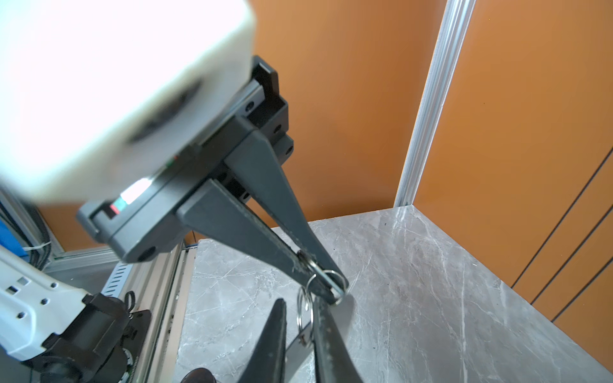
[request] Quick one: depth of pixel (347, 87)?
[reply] about 54.2 centimeters
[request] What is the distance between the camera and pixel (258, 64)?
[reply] about 10.2 centimeters
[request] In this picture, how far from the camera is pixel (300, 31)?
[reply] about 46.2 centimeters
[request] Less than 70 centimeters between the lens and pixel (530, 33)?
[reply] yes
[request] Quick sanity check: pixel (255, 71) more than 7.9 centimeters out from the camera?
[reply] yes
